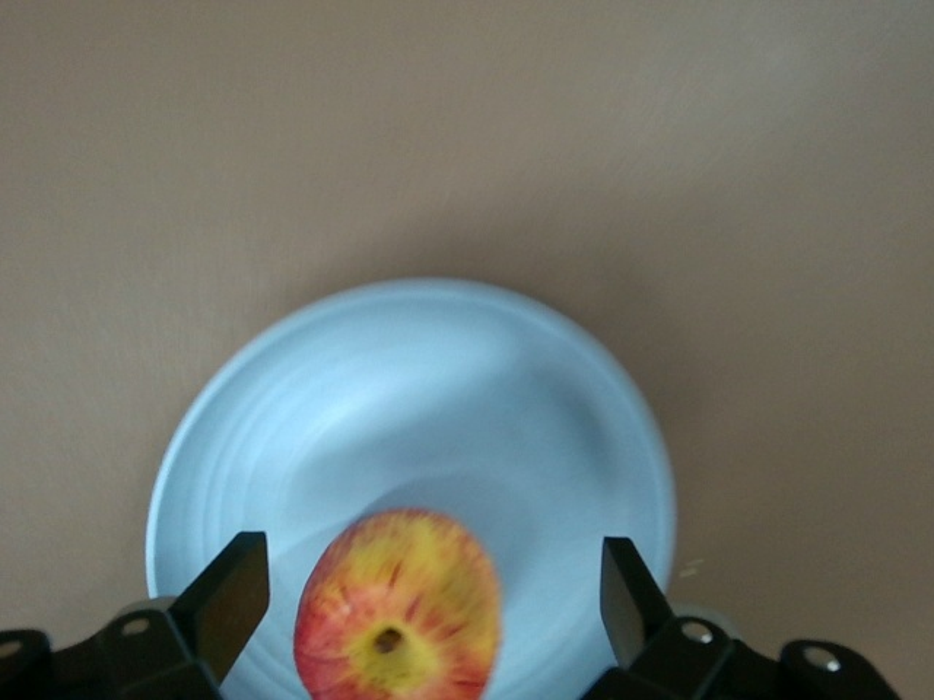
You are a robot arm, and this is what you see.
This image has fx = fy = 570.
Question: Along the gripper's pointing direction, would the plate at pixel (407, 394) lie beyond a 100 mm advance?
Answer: No.

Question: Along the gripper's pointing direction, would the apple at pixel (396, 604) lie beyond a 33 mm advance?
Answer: No.

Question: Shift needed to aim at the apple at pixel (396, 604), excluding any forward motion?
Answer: Left: 14 mm / down: 18 mm.

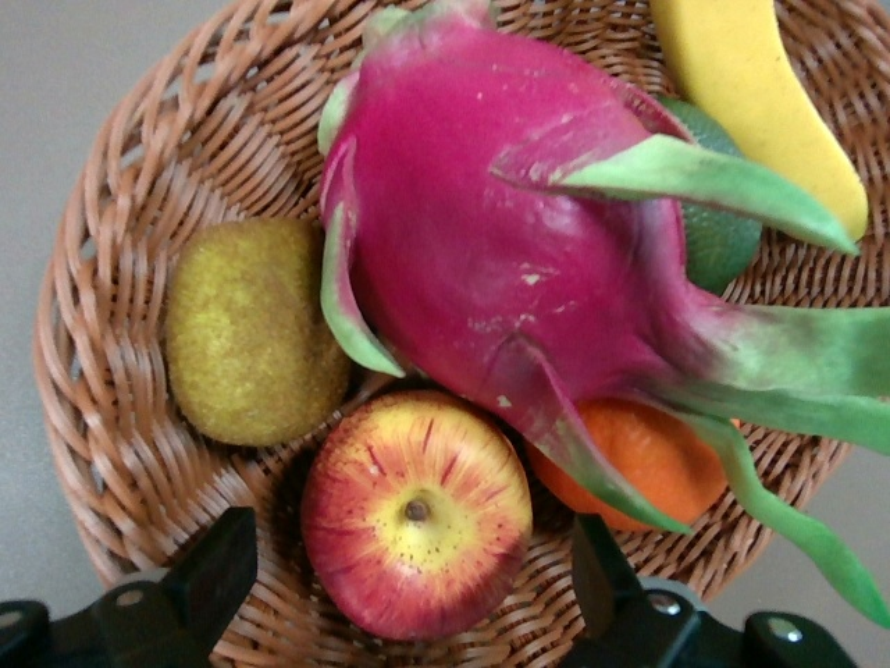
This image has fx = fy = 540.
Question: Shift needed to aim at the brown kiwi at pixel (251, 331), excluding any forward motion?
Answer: Left: 42 mm / up: 66 mm.

